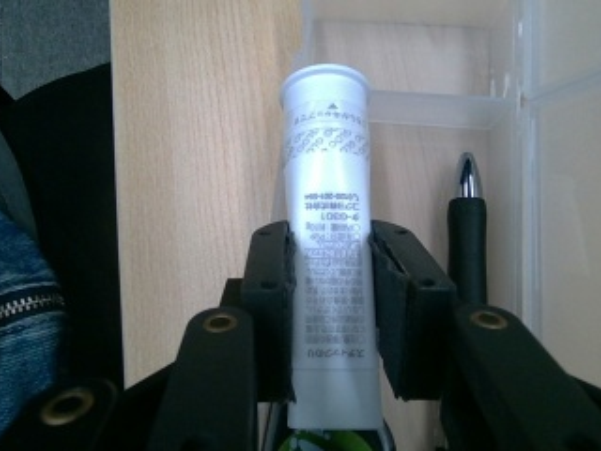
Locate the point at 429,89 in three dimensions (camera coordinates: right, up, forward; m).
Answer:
(0.046, 0.049, 0.147)

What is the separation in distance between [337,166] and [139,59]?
0.115 m

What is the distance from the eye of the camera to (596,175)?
136mm

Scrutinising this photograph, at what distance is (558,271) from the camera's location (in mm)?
131

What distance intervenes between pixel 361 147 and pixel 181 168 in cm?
8.2

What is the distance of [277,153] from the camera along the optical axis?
14.6cm

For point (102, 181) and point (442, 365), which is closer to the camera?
point (442, 365)

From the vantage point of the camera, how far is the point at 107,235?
0.216 m

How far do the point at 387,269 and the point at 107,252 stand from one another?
18.1 cm

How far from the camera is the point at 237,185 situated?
145 millimetres

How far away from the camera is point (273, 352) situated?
0.234ft

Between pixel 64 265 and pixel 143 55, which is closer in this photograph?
pixel 143 55

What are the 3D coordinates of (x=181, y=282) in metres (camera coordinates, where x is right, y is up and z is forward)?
(-0.041, -0.020, 0.139)

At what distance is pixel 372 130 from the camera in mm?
145

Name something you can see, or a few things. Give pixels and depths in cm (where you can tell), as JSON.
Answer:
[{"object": "white printed tube", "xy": [325, 141], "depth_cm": 8.5}, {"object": "clear plastic compartment box", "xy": [524, 104]}]

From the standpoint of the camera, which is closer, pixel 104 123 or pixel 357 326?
pixel 357 326

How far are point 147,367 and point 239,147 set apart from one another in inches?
3.21

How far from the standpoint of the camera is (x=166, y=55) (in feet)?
0.518
